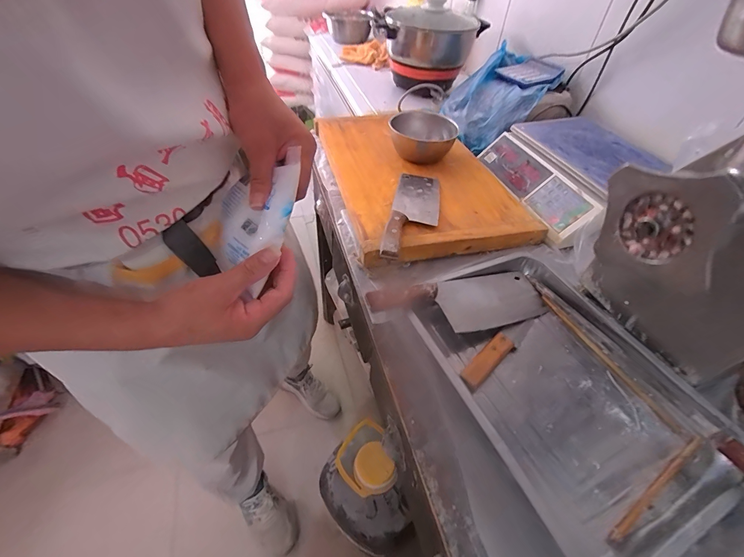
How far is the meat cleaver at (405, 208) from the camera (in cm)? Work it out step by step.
Edges: (418, 175), (393, 259)
Real span ~ 16.5 cm
Apparent span = sqrt((418 - 393)**2 + (259 - 175)**2) = 88 px
Focal length ~ 330 px
Depth = focal length * real span / apparent span = 330 * 16.5 / 88 = 61.9 cm
